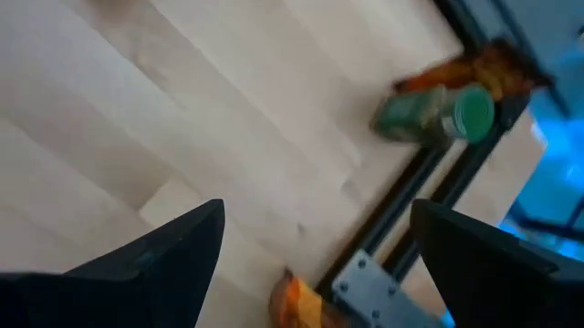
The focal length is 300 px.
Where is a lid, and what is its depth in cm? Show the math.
Position in the image: (473, 115)
Opposite edges: (473, 86), (473, 141)
Apparent size = 141 − 86 = 55 px
True size ≈ 4.5 cm
Depth = focal length × true size / apparent size = 300 × 4.5 / 55 = 24.5 cm
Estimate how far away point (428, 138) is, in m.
0.275
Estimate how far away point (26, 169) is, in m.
0.224
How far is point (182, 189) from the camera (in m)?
0.264
